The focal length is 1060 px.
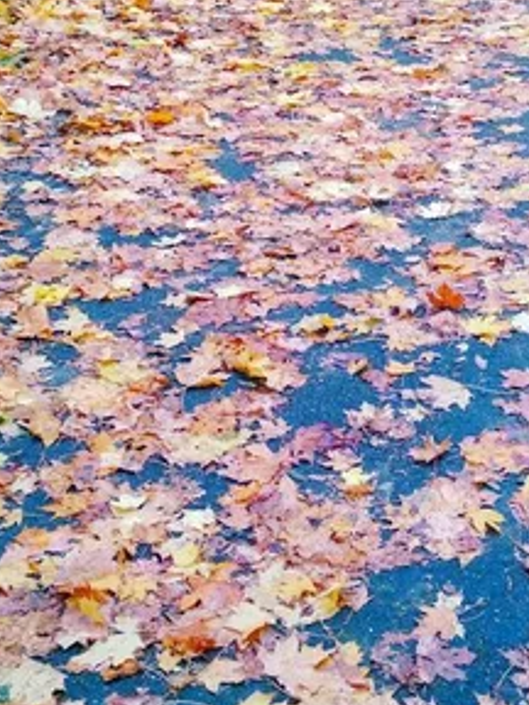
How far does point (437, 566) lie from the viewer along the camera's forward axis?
10.0 ft

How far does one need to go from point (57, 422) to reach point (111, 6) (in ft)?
15.2

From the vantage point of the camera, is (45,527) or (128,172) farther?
(128,172)

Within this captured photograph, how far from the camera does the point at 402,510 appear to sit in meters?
3.25

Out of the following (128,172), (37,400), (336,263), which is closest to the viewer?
(37,400)

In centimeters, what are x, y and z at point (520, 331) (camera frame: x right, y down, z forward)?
(98, -8, 398)

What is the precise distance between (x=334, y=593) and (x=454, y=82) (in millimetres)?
4202

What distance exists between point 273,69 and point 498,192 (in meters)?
2.19

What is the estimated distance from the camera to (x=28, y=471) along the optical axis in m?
3.50

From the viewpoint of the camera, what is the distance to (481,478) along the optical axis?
3.32 metres

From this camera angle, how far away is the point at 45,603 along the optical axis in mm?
3037

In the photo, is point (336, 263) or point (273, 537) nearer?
point (273, 537)

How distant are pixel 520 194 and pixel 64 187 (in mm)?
2203

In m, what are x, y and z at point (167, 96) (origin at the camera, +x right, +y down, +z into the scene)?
(-0.56, -1.49, 6.17)

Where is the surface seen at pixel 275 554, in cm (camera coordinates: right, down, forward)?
(4, 58, 313)

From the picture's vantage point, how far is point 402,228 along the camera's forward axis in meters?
4.72

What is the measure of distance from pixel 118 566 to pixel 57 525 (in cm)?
28

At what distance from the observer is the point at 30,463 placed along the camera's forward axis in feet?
11.6

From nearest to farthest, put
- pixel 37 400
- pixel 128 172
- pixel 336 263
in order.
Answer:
pixel 37 400 → pixel 336 263 → pixel 128 172

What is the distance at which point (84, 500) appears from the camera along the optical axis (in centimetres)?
335

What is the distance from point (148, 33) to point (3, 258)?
9.82ft

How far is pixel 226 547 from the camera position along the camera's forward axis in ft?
10.4
